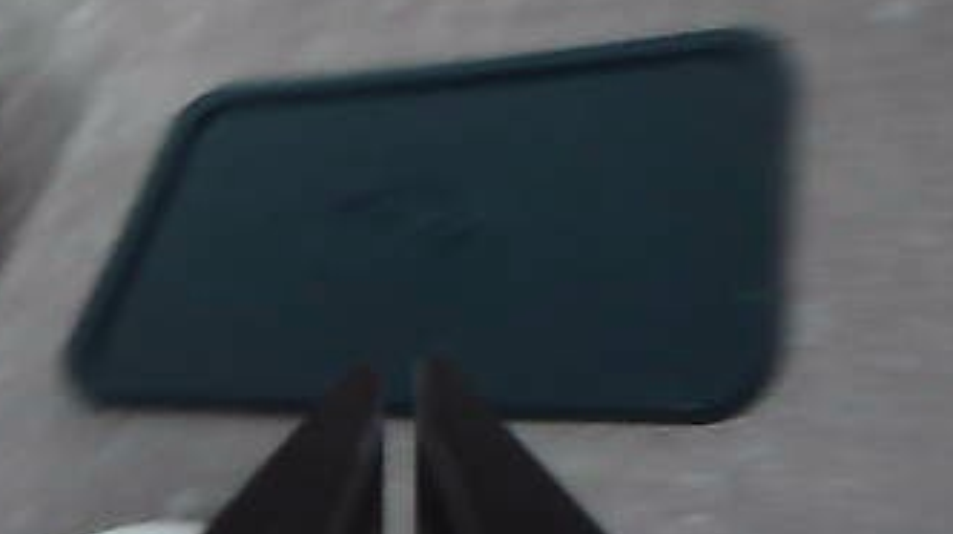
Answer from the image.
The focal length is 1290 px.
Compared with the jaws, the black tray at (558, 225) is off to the right.
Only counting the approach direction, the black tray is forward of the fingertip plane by 29.9 centimeters.
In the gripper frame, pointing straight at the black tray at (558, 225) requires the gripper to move down.
